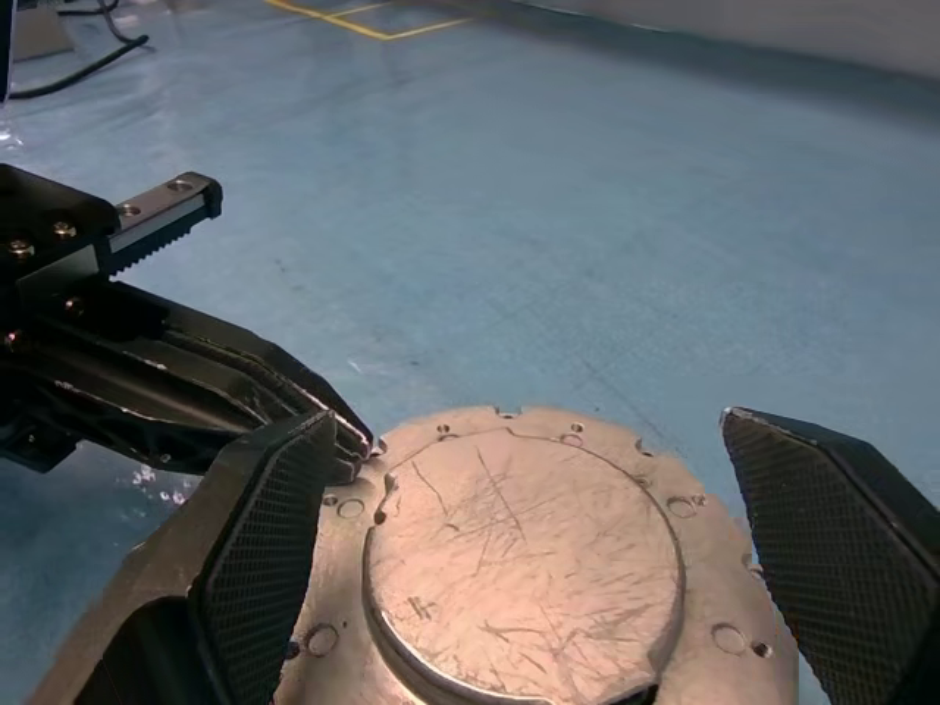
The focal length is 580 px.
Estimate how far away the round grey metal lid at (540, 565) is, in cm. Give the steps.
Real span ~ 5.2 cm
Opposite edges: (364, 565), (680, 565)
Span in pixels = 680 - 364 = 316 px
Depth = focal length * real span / span in pixels = 580 * 5.2 / 316 = 9.5 cm
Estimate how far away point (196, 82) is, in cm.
55.7
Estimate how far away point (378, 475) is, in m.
0.116
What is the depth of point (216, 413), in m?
0.120
